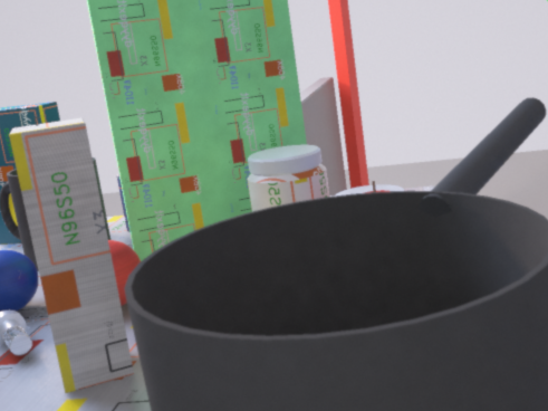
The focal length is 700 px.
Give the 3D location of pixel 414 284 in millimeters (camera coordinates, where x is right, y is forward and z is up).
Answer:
(86, 429, -48)

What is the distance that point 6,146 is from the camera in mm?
881

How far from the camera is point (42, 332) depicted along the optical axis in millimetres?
608

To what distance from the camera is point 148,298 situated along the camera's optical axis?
354 millimetres

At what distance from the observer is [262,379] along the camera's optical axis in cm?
25.2

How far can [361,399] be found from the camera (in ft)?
0.806

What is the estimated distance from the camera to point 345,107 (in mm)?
2267

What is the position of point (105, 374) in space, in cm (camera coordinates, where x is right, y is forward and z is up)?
(-11.3, 49.7, -11.4)

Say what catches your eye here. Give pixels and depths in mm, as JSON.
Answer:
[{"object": "pot", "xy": [372, 386], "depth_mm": 244}, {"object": "box", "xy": [71, 251], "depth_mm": 474}, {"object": "bolt", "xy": [11, 332], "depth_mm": 563}]

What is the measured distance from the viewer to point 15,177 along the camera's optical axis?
0.760 metres

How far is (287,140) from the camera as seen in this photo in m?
0.701

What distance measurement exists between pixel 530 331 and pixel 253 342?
0.106 metres
